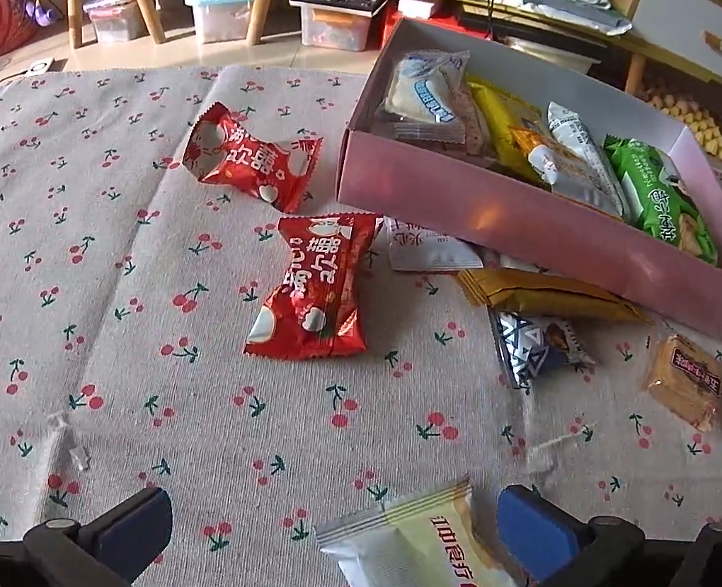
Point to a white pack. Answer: [426, 241]
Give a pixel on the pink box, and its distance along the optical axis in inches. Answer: [480, 210], 10.0 inches
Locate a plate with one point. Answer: not in frame
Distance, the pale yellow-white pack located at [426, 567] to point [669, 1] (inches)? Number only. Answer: 45.6
